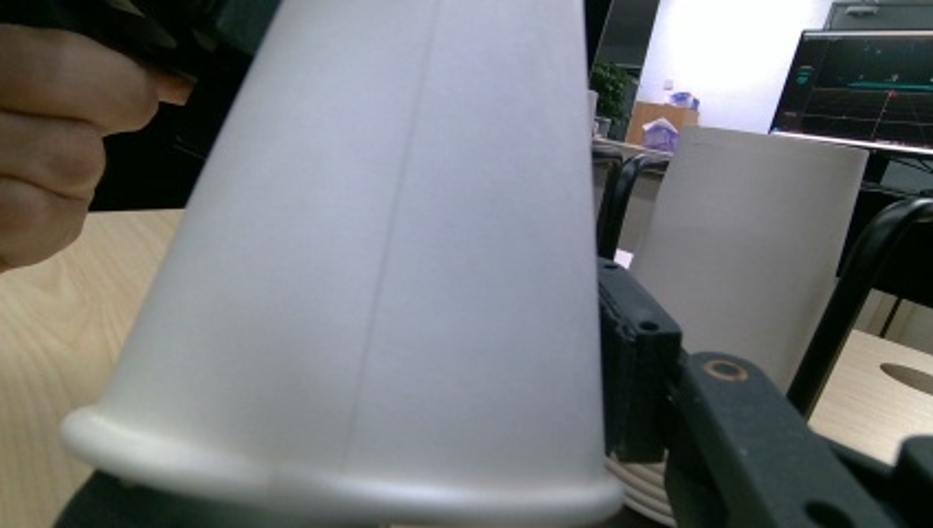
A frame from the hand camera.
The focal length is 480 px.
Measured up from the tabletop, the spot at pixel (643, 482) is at 3 centimetres.
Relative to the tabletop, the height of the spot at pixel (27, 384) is 0 centimetres.
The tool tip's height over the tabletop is 10 centimetres.
